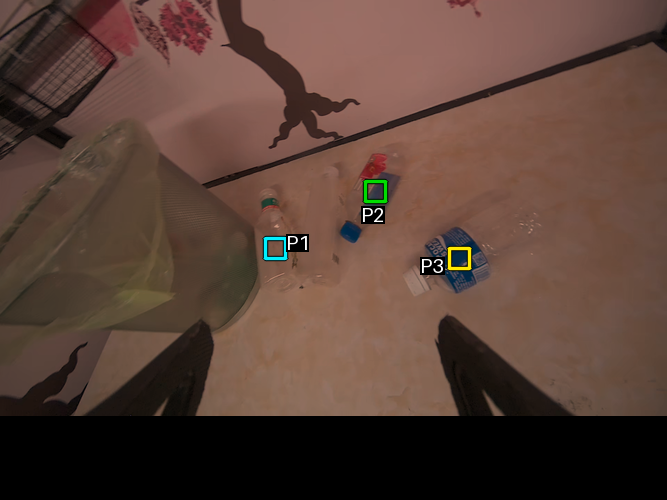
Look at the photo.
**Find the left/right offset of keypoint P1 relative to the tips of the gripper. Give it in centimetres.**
8 to the left

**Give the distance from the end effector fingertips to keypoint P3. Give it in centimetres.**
23

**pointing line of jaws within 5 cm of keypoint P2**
no

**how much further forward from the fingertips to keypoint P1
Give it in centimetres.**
26

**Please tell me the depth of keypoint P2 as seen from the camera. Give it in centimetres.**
37

